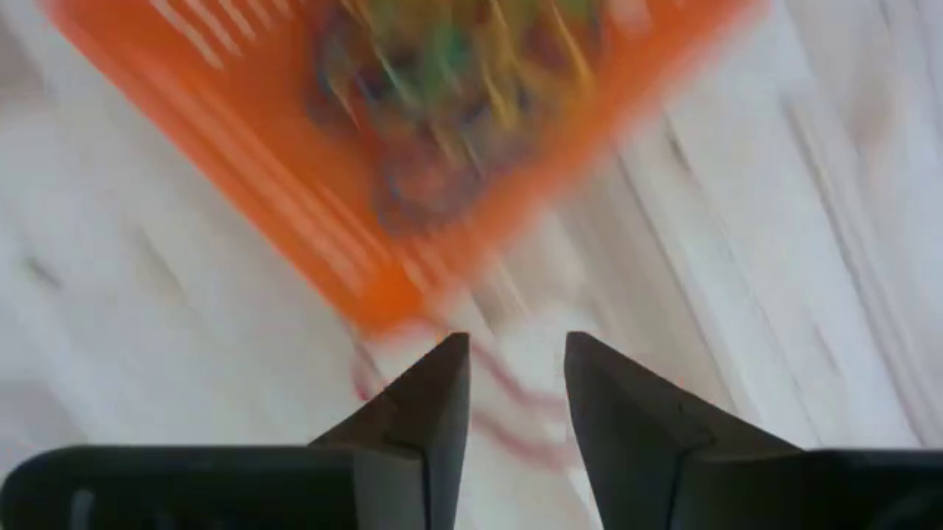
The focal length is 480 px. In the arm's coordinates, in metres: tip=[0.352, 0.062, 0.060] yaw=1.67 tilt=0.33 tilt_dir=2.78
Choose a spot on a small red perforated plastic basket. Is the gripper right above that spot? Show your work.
Small red perforated plastic basket: at (204, 59)
Where the gripper would land: (472, 304)
Error right in the image: about -0.092 m
Error up in the image: about 0.086 m
Image right, in the arm's axes = (cos(yaw), sin(yaw)) = (cos(1.67), sin(1.67)) = (-0.099, 0.995)
Image up, in the arm's axes = (-sin(yaw), cos(yaw)) = (-0.995, -0.099)
Move = error right * image right + error up * image up = -0.092 * (-0.099, 0.995) + 0.086 * (-0.995, -0.099) = (-0.076, -0.100) m
Goal = tip + move = (0.352, 0.062) + (-0.076, -0.100) = (0.276, -0.038) m
Distance to move = sqrt((-0.076)^2 + (-0.100)^2) = 0.126 m
Lined up (within 0.02 m)? 0.126 >= 0.02, so no
